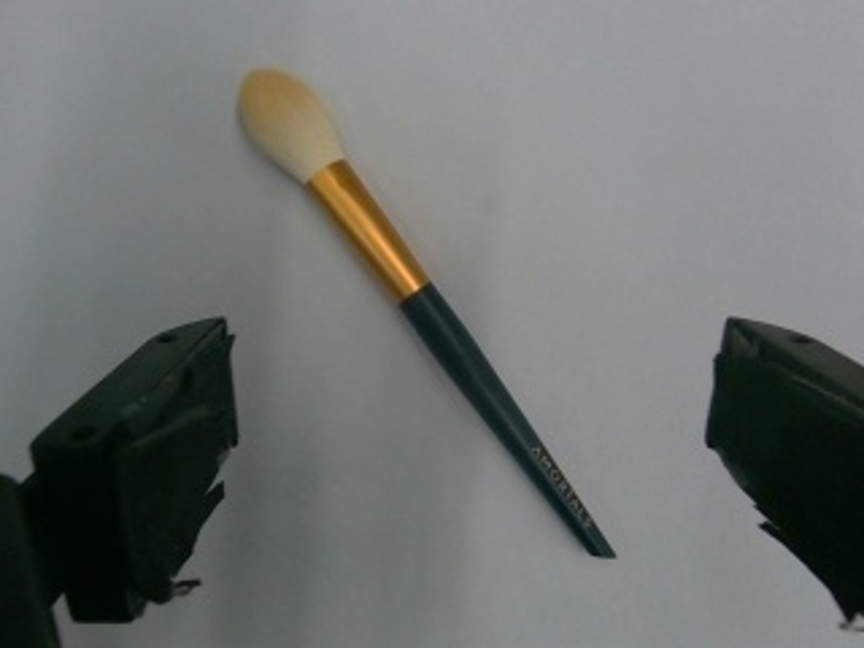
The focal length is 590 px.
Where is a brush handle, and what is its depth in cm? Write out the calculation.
Position in the image: (444, 333)
Opposite edges: (415, 295), (609, 554)
Apparent span = √((609 - 415)² + (554 - 295)²) = 324 px
Physical span ≈ 10.3 cm
Distance = focal length · physical span / apparent span = 590 · 10.3 / 324 = 18.8 cm
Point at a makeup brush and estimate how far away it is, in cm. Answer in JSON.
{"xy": [284, 117], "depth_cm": 17.2}
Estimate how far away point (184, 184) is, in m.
0.181
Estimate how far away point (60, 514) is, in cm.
6.6
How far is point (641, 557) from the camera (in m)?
0.191
